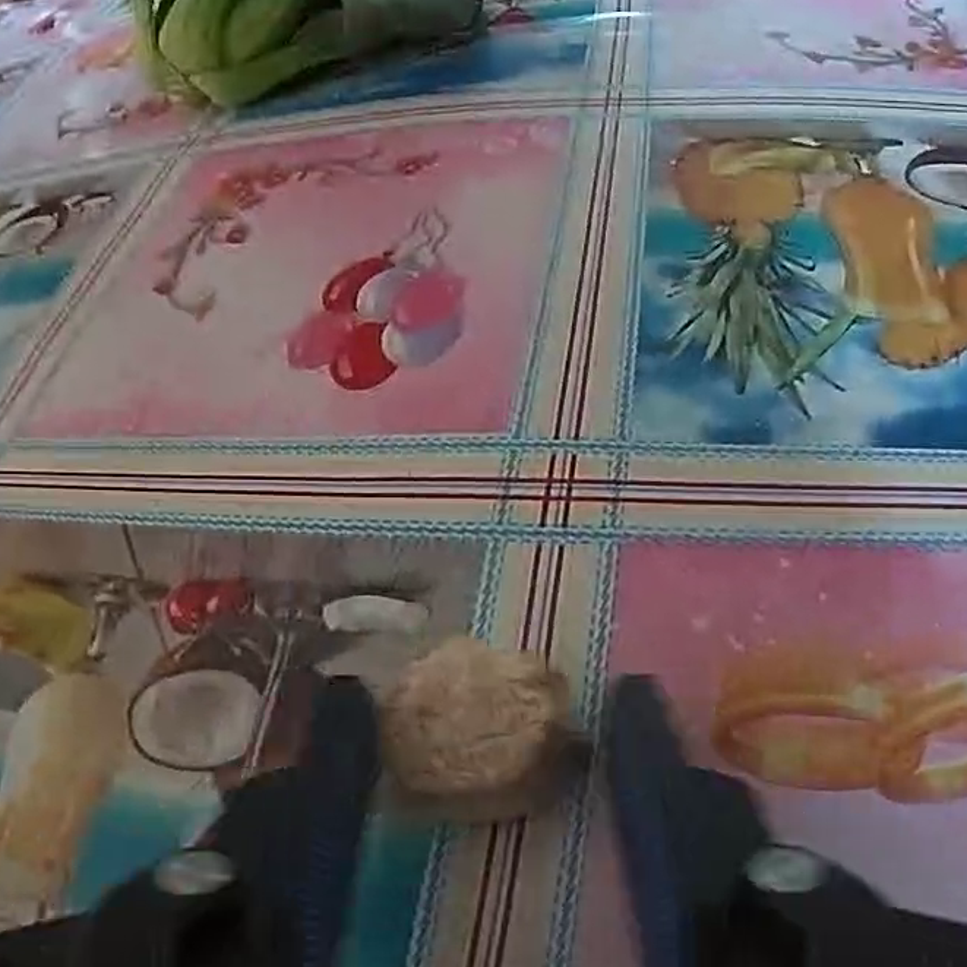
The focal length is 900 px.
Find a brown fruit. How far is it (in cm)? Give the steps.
Location: (479, 729)
Endpoints: (450, 805), (494, 648)
Size in the image = √((494 - 450)² + (805 - 648)²) = 163 px
Physical size ≈ 2.2 cm
Depth = focal length × physical size / size in the image = 900 × 2.2 / 163 = 12.1 cm
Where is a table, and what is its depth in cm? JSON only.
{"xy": [938, 476], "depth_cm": 14.5}
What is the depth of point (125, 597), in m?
0.159
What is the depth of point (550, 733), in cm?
11.5
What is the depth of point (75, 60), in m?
0.377
